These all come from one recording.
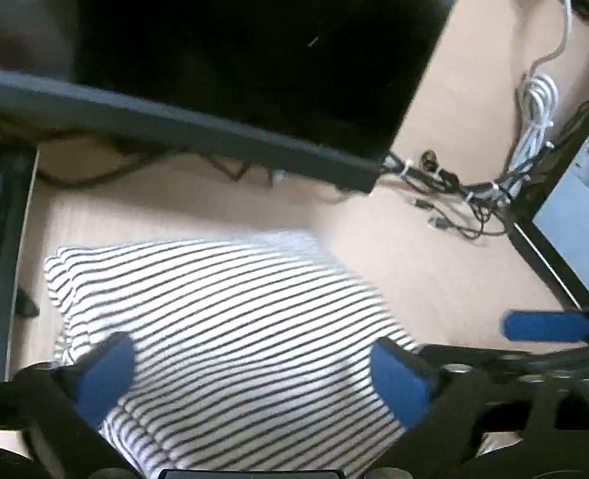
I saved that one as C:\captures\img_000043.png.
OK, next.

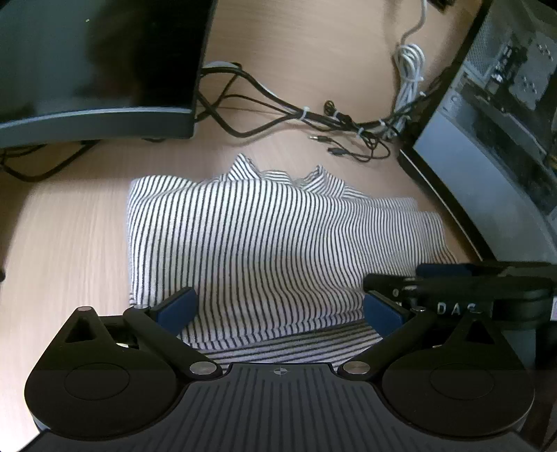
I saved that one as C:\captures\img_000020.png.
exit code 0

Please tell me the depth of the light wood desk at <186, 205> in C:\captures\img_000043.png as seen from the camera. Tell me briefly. 32.7 cm from the camera.
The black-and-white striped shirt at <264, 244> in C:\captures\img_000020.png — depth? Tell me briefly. Somewhere near 18.4 cm.
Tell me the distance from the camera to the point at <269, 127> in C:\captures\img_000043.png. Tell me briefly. Estimated at 21.9 cm.
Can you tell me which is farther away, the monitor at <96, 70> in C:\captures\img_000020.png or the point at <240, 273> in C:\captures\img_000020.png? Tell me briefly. The point at <240, 273> in C:\captures\img_000020.png is further.
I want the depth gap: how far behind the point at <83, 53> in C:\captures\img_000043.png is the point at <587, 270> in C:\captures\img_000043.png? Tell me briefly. Looks like 29.1 cm.
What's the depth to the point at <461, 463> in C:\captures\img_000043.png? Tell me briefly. The point at <461, 463> in C:\captures\img_000043.png sits about 6.5 cm away.
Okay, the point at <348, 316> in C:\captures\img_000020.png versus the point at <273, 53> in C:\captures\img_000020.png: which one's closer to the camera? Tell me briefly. The point at <348, 316> in C:\captures\img_000020.png, it seems.
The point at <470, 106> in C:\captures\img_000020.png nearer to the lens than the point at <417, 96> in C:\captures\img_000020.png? yes
